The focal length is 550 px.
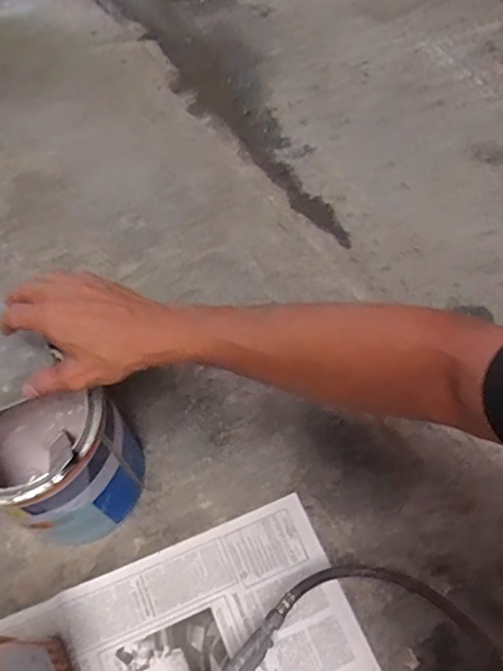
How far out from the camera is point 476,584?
595 mm

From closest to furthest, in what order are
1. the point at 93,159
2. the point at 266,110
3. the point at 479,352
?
the point at 479,352
the point at 93,159
the point at 266,110

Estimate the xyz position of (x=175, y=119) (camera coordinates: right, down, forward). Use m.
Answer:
(-0.132, -0.369, 0.995)

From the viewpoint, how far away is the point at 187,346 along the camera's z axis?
0.399m

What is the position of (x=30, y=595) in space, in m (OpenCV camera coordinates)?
(-0.251, 0.295, 0.597)

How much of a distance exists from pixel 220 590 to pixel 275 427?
0.671 ft

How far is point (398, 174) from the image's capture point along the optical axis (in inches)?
37.45

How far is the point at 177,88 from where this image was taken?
107.8 cm

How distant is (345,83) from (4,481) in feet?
2.931

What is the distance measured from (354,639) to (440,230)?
614 millimetres

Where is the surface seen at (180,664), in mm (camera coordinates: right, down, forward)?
(-76, 354, 562)

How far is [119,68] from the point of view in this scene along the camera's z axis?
1061mm

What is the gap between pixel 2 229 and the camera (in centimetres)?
86.1

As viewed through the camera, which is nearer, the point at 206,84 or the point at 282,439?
the point at 282,439

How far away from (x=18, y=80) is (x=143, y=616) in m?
0.924

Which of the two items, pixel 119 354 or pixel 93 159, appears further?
pixel 93 159

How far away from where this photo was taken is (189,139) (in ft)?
3.187

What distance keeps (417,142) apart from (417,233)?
18.4cm

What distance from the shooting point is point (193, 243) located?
84.8 cm

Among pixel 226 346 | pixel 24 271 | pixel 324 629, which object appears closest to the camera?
pixel 226 346

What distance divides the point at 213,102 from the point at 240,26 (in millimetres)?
223

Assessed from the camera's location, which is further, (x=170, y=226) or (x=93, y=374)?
(x=170, y=226)

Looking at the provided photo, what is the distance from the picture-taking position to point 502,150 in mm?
957
